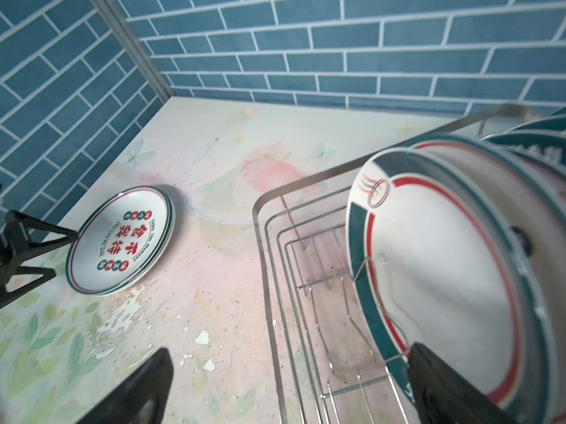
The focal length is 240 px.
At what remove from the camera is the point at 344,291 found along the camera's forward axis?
1.005 ft

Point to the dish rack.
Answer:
[265, 257]

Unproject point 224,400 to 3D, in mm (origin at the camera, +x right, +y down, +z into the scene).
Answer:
(-71, 212, 280)

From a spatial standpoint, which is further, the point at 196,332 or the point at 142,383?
the point at 196,332

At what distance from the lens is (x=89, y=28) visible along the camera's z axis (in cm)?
58.4

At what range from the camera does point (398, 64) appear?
16.32 inches

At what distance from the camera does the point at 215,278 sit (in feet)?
1.211

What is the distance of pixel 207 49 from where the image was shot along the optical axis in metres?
0.572

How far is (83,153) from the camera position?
0.616 m

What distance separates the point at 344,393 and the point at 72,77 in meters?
0.796

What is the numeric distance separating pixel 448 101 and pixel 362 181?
32.7 centimetres

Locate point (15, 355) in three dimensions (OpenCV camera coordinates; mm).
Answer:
(-445, 224, 395)

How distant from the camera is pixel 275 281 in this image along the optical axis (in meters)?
0.338

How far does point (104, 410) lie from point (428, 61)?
1.683 feet

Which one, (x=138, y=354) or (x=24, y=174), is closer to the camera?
(x=138, y=354)

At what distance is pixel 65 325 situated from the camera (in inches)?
15.76

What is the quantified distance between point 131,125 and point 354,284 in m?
0.737

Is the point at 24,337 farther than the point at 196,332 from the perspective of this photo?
Yes
